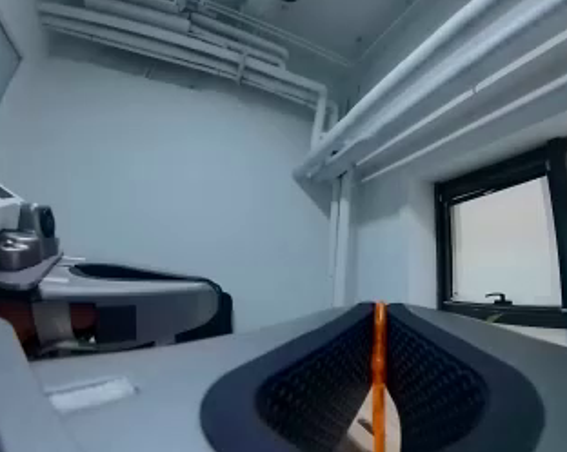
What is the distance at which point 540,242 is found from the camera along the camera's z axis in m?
0.981

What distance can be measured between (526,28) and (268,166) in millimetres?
2255

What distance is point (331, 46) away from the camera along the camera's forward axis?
2.364m

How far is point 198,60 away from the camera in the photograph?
7.100 feet

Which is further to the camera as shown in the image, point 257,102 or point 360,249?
point 257,102

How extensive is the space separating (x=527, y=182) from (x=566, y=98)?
55.4 centimetres

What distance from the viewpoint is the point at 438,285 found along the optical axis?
1618 mm

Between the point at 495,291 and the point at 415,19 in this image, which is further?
the point at 415,19

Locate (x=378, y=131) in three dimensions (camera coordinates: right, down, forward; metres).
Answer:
(0.546, -0.564, 1.507)

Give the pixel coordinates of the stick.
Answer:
[378,423]

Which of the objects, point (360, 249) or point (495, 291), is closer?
point (495, 291)

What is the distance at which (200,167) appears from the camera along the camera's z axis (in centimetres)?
243.2

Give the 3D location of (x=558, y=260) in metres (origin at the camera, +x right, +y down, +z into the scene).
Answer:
(1.202, 0.225, 0.841)

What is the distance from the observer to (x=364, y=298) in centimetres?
211.2

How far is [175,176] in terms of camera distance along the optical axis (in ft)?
7.788

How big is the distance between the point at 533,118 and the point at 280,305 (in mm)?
2281

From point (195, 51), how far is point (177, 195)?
118.4 centimetres

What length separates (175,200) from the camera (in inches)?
92.81
